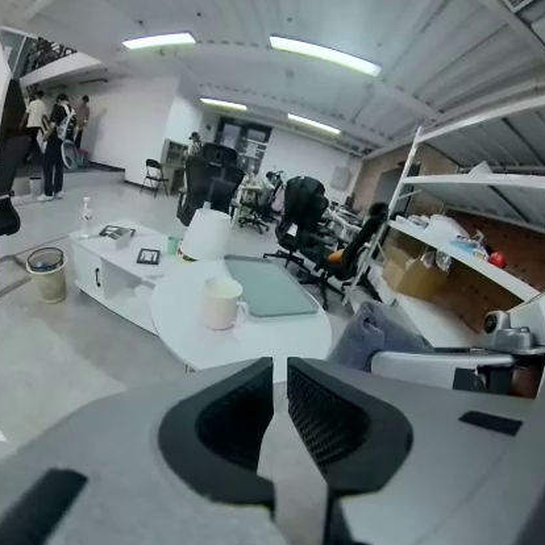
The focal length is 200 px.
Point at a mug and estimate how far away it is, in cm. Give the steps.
Pixel: (223, 292)
Edge pixels: (224, 277), (224, 329)
Size in the image = 329 - 277 = 52 px
Physical size ≈ 11.2 cm
Distance from the camera = focal length · physical size / size in the image = 200 · 11.2 / 52 = 43.1 cm
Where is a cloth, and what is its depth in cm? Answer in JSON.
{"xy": [373, 332], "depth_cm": 14.2}
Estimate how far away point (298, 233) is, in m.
2.160
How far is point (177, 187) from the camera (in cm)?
413.2
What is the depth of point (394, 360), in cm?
11.9
